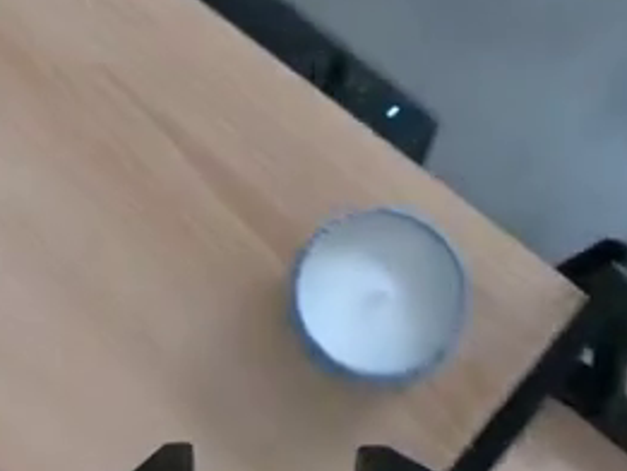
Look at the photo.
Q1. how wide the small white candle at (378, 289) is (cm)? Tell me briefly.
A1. I'd say 5.9 cm.

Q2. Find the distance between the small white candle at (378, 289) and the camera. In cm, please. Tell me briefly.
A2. About 27.1 cm.

